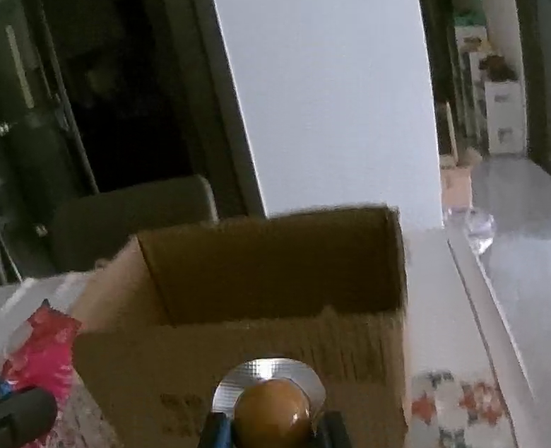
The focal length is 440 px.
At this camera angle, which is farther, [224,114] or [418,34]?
[224,114]

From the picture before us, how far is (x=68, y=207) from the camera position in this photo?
31.69 inches

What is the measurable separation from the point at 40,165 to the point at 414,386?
5.824 ft

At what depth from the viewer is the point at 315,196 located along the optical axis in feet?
4.72

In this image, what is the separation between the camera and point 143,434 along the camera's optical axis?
299mm

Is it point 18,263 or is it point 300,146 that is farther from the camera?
point 18,263

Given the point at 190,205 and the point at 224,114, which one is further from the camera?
the point at 224,114

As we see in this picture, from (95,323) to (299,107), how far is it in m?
1.12

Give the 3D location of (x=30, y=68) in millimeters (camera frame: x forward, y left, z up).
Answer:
(1481, 965, 672)

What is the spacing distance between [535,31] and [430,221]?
2338 mm

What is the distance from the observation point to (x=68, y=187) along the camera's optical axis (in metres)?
1.69

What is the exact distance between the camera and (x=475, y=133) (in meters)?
3.31

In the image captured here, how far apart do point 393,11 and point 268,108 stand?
0.49 m

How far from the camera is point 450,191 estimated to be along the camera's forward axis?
174.1 cm

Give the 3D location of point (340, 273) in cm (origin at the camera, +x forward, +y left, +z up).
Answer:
(36.3, -5.4, -4.1)

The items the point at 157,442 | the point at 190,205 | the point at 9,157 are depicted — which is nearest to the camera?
the point at 157,442

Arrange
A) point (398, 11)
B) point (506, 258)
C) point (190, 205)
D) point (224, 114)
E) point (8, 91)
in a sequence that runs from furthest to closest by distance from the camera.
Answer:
point (506, 258) → point (8, 91) → point (224, 114) → point (398, 11) → point (190, 205)

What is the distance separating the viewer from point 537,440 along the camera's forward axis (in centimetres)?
26.1

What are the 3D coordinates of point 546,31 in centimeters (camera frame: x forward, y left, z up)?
(240.7, -184.1, 144.3)

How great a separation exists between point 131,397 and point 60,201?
1679 millimetres

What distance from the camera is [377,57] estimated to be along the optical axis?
122.6 cm

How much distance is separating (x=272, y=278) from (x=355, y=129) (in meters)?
1.04

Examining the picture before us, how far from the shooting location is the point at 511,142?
3078 millimetres
